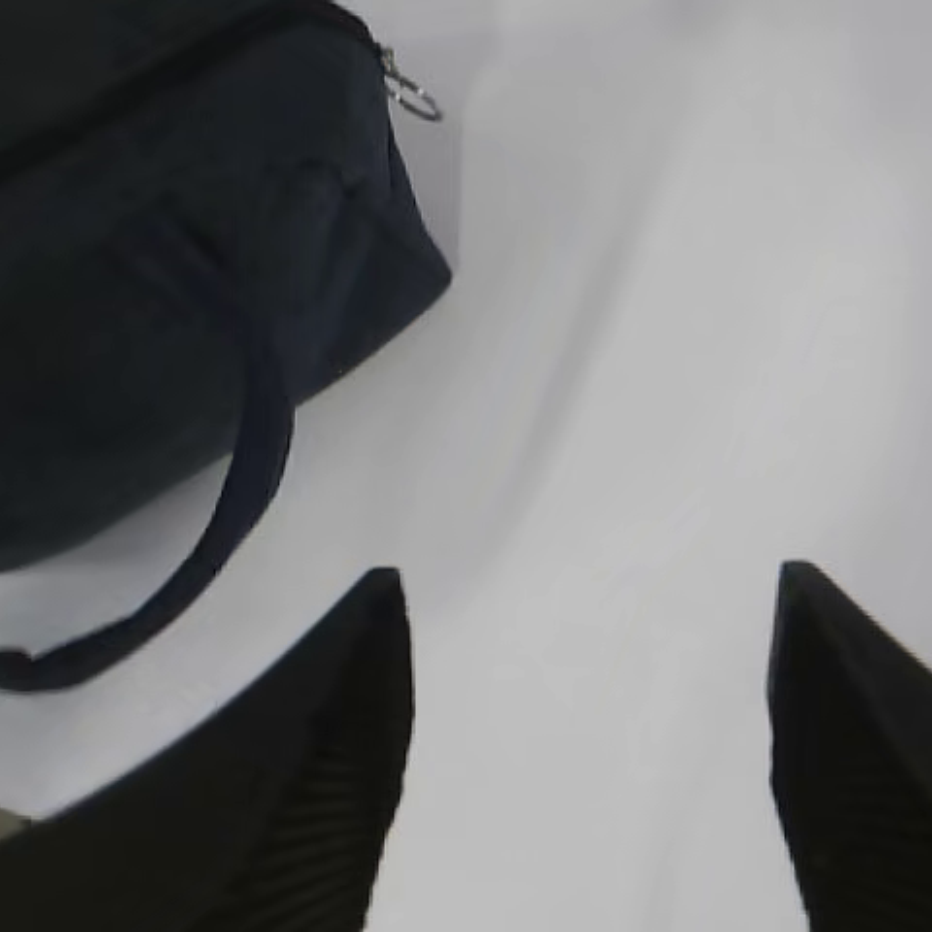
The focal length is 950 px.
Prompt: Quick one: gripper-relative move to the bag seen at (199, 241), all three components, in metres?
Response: left: 0.107 m, up: 0.009 m, forward: 0.176 m

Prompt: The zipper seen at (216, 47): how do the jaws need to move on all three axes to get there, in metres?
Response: left: 0.101 m, up: 0.059 m, forward: 0.198 m

